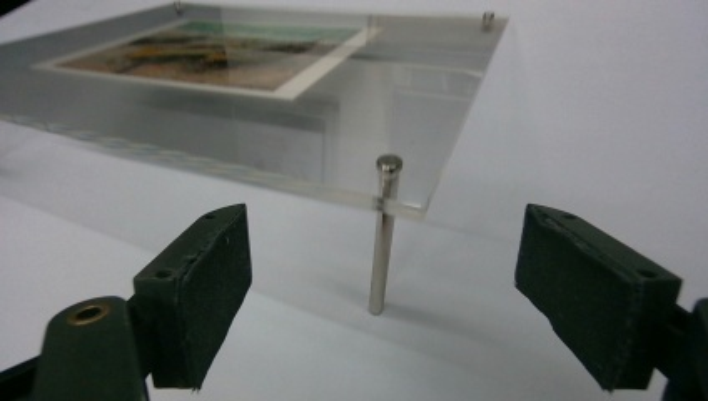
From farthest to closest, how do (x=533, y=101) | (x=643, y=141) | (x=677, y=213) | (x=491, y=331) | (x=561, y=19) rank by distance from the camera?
(x=561, y=19) → (x=533, y=101) → (x=643, y=141) → (x=677, y=213) → (x=491, y=331)

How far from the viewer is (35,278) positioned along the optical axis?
182mm

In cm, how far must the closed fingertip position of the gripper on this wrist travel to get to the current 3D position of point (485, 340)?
6.3

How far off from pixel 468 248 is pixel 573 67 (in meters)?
0.154

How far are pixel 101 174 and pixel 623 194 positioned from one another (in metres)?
0.291

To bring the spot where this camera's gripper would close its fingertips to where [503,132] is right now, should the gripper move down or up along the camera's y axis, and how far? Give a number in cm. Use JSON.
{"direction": "up", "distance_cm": 4.4}

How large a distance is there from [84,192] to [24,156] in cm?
8.1

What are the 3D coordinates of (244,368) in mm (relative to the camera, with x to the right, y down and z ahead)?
(-42, 64, 138)

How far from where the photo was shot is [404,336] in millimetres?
138

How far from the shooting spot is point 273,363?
5.43 inches

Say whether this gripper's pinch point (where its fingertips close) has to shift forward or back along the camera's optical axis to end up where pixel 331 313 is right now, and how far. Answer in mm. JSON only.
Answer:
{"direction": "forward", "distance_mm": 36}

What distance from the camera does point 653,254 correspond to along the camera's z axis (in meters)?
0.144

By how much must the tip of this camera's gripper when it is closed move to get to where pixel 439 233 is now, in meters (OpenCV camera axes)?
(0.031, 0.009, 0.053)

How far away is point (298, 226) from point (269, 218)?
0.055ft

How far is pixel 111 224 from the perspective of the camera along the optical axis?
19.9 centimetres

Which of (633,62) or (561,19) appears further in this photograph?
(561,19)

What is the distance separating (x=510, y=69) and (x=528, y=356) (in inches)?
7.19

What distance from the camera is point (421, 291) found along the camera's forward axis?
149 mm

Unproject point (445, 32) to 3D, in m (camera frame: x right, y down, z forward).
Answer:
(0.068, -0.123, 0.266)

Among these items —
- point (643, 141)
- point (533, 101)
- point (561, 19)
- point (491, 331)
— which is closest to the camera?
point (491, 331)

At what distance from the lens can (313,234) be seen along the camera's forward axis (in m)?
0.175

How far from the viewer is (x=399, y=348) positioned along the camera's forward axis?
0.445 feet

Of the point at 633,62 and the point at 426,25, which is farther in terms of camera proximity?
the point at 426,25

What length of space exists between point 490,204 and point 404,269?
0.053 m

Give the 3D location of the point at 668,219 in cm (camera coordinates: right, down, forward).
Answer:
(13.4, 0.8, 15.3)

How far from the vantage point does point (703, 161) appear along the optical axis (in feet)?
0.554

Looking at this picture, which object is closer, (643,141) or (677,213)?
(677,213)
